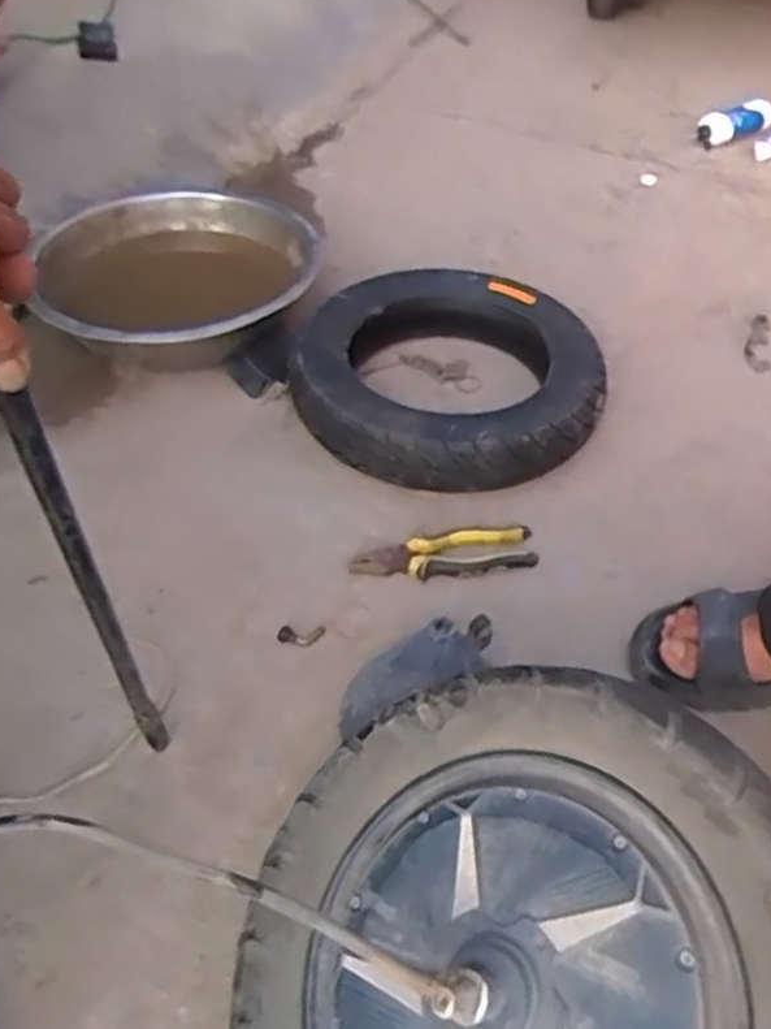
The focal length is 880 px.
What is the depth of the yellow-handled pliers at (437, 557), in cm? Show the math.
Opposite edges: (349, 563), (528, 538)
Actual span parallel to the image plane ≈ 19.0 cm
Span in pixels = √((528 − 349)² + (563 − 538)²) = 181 px
Depth = focal length × actual span / span in pixels = 880 × 19.0 / 181 = 92.4 cm
